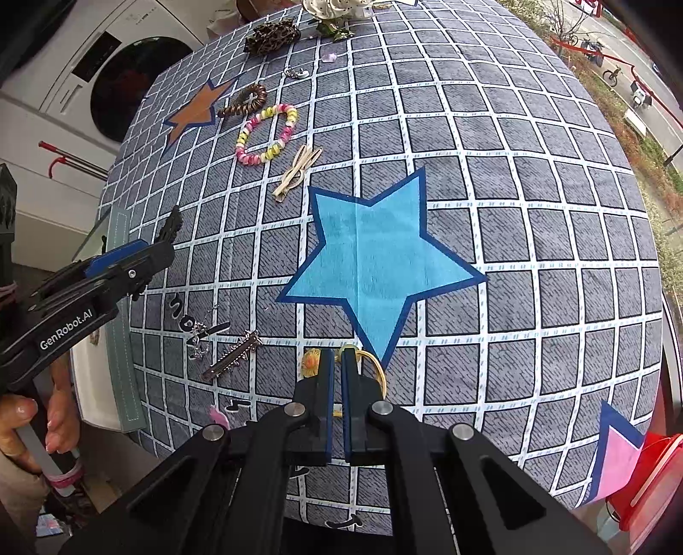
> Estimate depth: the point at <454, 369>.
around 14.2 cm
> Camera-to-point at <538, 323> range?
around 12.8 cm
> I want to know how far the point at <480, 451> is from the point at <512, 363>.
around 10.4 cm
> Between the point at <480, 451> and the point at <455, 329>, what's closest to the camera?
the point at <480, 451>
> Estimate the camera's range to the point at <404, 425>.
around 6.7 cm
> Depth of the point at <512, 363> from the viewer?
around 13.0 cm
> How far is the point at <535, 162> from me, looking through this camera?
around 13.5 cm
